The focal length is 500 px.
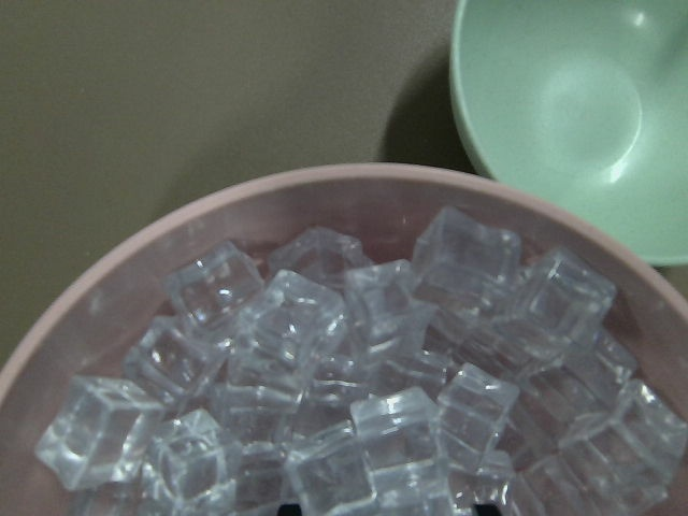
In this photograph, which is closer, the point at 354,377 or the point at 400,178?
the point at 400,178

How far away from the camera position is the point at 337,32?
0.219 m

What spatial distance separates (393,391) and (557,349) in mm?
51

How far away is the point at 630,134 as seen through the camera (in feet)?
0.695

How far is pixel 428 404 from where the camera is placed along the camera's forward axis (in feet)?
0.494

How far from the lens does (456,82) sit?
16.1cm

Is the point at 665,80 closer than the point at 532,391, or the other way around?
the point at 532,391

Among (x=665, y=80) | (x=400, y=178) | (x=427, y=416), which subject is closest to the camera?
(x=400, y=178)

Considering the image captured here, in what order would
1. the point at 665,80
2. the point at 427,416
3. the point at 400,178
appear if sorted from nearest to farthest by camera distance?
the point at 400,178, the point at 427,416, the point at 665,80

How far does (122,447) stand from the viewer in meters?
0.149

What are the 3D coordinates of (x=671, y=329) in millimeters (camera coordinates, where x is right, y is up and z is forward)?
(85, -19, 129)

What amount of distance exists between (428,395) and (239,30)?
0.564 ft

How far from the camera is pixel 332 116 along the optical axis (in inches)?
8.57

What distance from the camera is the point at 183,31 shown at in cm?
21.8

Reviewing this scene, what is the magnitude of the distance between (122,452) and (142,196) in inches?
4.31

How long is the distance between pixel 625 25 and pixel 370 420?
192 millimetres

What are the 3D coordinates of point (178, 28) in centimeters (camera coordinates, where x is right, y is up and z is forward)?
(-7.3, 10.0, 21.8)

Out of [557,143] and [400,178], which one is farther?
[557,143]

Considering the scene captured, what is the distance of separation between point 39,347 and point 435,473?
12.1 centimetres

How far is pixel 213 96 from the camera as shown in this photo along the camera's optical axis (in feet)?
0.713

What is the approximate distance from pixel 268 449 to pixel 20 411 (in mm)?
71

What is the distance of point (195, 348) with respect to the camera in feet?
0.504

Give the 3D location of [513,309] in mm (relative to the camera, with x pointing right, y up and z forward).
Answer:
(48, -15, 143)
